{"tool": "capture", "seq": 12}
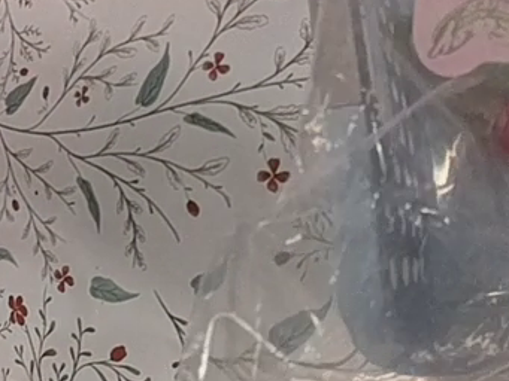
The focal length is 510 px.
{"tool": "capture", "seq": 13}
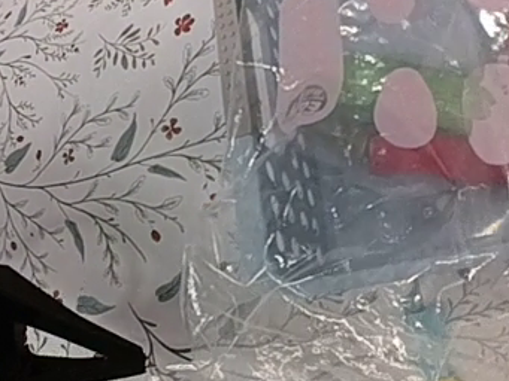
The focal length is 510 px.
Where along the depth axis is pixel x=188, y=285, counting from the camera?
28.5 cm.
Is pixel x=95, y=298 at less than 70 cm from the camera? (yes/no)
Yes.
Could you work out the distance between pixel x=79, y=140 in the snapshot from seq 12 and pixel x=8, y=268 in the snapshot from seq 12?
9.3 cm.
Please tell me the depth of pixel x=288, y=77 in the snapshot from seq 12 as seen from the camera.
22.2 cm.
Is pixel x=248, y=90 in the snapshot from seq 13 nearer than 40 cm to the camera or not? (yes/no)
Yes.
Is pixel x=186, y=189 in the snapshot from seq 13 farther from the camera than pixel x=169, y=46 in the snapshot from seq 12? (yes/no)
Yes.
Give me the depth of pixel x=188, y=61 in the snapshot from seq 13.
32.9 cm.
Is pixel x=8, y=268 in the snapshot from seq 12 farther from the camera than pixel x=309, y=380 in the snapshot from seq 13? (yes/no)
Yes.
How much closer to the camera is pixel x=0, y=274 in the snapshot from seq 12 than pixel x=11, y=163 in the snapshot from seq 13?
8.7 cm.
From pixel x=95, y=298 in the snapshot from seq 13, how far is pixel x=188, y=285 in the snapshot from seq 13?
6.8 cm.
